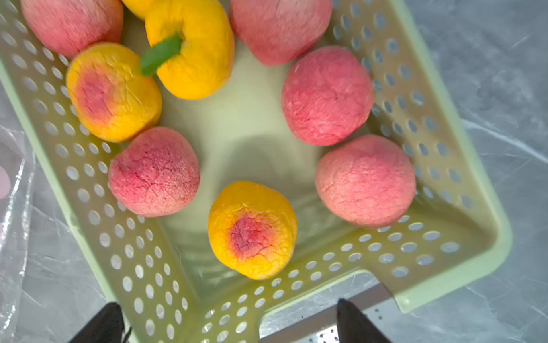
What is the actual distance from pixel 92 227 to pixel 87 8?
132mm

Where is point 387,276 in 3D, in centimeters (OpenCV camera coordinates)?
(6.4, 5.7, 17.3)

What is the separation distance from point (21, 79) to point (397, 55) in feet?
0.727

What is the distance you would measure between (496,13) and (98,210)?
1.056 ft

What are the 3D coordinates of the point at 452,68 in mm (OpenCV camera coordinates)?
(136, -75, 236)

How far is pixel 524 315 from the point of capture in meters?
0.257

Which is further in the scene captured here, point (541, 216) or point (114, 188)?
point (541, 216)

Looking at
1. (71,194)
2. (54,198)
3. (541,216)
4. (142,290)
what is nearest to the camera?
(71,194)

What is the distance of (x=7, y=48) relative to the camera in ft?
0.456

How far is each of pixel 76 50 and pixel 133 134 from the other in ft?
0.215

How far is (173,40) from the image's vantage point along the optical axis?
0.508 ft

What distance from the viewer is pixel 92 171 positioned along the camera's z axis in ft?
0.560

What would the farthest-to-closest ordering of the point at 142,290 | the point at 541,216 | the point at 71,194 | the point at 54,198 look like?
the point at 541,216 > the point at 54,198 > the point at 142,290 > the point at 71,194

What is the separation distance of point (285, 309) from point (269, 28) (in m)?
0.178

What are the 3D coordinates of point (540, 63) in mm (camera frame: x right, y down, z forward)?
(198, -77, 240)

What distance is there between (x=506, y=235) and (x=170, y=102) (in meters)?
0.225

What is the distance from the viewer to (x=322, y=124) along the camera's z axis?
0.593ft

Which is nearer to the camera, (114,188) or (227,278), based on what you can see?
(114,188)

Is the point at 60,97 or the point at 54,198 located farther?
the point at 54,198

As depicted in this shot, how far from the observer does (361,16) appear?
17.1cm

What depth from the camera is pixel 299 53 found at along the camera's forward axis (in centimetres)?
19.1

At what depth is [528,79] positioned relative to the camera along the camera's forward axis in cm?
24.1

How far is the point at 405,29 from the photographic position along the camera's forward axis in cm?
14.7
